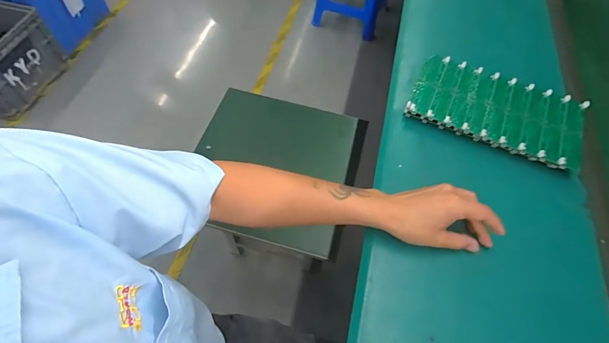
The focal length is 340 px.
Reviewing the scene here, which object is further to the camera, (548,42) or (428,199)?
(548,42)

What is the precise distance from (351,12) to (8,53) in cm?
150.7

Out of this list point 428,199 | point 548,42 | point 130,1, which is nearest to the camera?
point 428,199

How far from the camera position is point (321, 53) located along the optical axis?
5.580 ft

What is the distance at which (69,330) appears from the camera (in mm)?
214

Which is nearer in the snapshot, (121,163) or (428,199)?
(121,163)

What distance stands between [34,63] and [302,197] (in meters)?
1.599

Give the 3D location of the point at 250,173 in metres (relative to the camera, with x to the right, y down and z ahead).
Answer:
(-0.067, 0.003, 0.418)

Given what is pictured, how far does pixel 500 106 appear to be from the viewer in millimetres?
533

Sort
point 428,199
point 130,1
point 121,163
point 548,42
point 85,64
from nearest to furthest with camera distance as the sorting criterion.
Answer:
point 121,163
point 428,199
point 548,42
point 85,64
point 130,1

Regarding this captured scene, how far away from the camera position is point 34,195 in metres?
0.211

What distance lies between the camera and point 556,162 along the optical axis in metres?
0.488

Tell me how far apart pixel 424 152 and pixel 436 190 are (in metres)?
0.157

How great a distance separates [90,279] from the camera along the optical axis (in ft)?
0.797

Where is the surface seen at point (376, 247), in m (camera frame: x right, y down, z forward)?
(0.095, 0.100, 0.444)

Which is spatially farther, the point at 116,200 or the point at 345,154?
the point at 345,154

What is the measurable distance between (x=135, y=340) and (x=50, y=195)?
132mm

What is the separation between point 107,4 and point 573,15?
198.2 cm

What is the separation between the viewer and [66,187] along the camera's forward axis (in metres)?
0.235

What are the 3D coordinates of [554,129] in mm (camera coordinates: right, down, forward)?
(379, -64, 512)

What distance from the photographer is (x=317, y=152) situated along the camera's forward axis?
0.857 metres

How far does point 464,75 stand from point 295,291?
86.1 centimetres

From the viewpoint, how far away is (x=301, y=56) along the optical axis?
1711 millimetres
